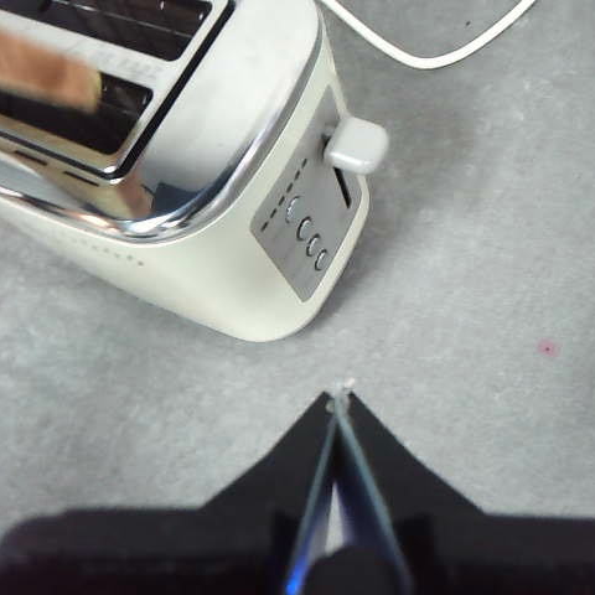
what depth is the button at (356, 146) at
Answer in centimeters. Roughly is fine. 28 centimeters
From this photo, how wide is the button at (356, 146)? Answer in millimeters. 30 millimeters
